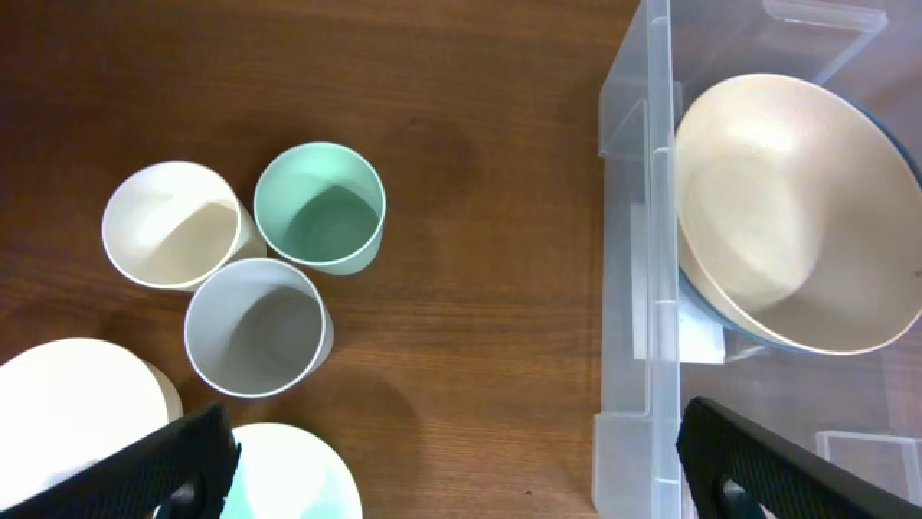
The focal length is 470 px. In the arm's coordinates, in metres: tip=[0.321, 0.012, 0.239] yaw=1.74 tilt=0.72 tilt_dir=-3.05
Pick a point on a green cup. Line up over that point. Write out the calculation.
Green cup: pixel (321, 202)
Where the gripper would land: (438, 396)
Offset right in the image: about -0.090 m
Offset up in the image: about 0.138 m
Image right, in the arm's axes = (cos(yaw), sin(yaw)) = (cos(1.74), sin(1.74)) = (-0.168, 0.986)
Image up, in the arm's axes = (-sin(yaw), cos(yaw)) = (-0.986, -0.168)
Move = offset right * image right + offset up * image up = -0.090 * (-0.168, 0.986) + 0.138 * (-0.986, -0.168) = (-0.121, -0.112) m
Goal = tip + move = (0.321, 0.012) + (-0.121, -0.112) = (0.200, -0.100) m
Length of the move = sqrt((-0.121)^2 + (-0.112)^2) = 0.165 m
Lined up before the move (within 0.02 m)? 0.165 >= 0.02, so no
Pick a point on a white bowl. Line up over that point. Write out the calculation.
White bowl: pixel (798, 193)
Where the gripper would land: (438, 396)
Offset right in the image: about 0.283 m
Offset up in the image: about 0.157 m
Image right, in the arm's axes = (cos(yaw), sin(yaw)) = (cos(1.74), sin(1.74)) = (-0.168, 0.986)
Image up, in the arm's axes = (-sin(yaw), cos(yaw)) = (-0.986, -0.168)
Move = offset right * image right + offset up * image up = 0.283 * (-0.168, 0.986) + 0.157 * (-0.986, -0.168) = (-0.202, 0.253) m
Goal = tip + move = (0.321, 0.012) + (-0.202, 0.253) = (0.119, 0.265) m
Length of the move = sqrt((-0.202)^2 + 0.253^2) = 0.324 m
Lined up before the move (within 0.02 m)? 0.324 >= 0.02, so no
